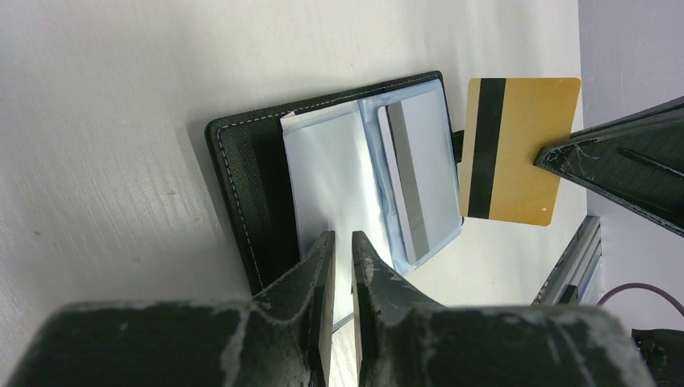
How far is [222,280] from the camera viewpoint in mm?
125

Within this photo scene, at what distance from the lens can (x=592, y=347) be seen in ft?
0.101

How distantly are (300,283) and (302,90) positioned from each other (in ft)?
0.294

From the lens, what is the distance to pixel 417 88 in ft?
0.618

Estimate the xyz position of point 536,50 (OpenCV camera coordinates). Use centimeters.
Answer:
(19.2, -14.7, 35.1)

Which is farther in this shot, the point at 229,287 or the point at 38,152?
the point at 229,287

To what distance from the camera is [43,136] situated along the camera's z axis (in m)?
0.090

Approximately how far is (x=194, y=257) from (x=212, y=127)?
0.044m

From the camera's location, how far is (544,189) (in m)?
0.196

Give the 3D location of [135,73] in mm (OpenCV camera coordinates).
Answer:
(-64, -36, 104)

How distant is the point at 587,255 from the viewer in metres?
0.539

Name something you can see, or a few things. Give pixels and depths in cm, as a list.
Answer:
- grey credit card [411, 181]: 18.5 cm
- tan-orange credit card [516, 149]: 19.4 cm

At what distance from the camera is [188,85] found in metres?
0.115

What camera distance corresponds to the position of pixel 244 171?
124 millimetres

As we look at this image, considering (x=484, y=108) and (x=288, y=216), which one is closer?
(x=288, y=216)

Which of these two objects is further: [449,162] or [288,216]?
[449,162]

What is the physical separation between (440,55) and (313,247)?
0.541 feet

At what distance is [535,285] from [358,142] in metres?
0.315
